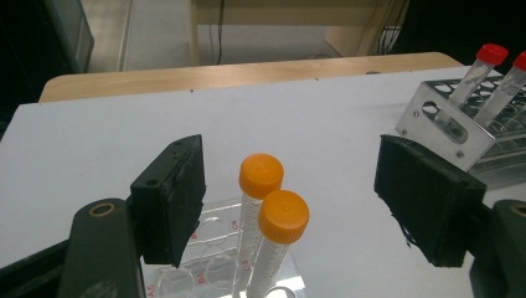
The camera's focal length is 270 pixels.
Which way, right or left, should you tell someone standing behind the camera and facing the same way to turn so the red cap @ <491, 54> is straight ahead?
right
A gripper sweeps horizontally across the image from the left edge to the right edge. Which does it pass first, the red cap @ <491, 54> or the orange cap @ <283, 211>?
the orange cap
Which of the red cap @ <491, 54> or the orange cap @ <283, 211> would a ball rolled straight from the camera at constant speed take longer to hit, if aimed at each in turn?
the red cap
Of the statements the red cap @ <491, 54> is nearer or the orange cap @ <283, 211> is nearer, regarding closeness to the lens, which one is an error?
the red cap is nearer
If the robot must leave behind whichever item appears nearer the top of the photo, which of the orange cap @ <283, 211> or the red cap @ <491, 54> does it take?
the orange cap
